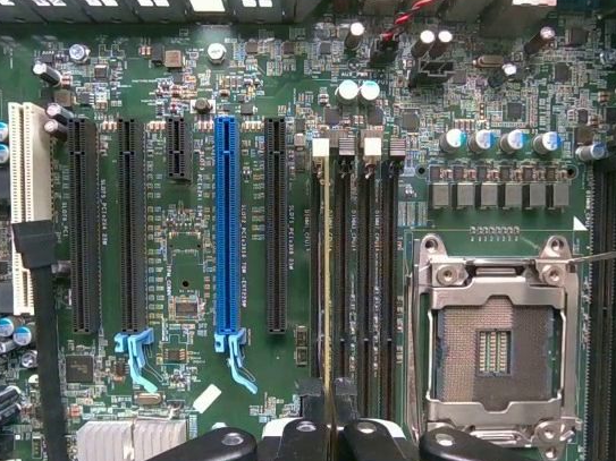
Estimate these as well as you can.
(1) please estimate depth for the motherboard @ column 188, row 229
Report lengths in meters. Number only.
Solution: 0.193
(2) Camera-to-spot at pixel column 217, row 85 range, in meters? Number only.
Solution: 0.193
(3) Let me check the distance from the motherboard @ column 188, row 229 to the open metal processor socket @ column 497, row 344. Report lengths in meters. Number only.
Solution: 0.144
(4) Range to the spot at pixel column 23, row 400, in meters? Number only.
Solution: 0.191
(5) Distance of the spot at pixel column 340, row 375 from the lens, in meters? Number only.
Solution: 0.192
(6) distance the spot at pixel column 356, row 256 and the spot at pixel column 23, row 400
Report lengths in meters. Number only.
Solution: 0.160
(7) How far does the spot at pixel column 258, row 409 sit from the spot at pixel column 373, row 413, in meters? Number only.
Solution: 0.051
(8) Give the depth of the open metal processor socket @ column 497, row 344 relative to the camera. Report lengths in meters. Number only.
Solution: 0.194
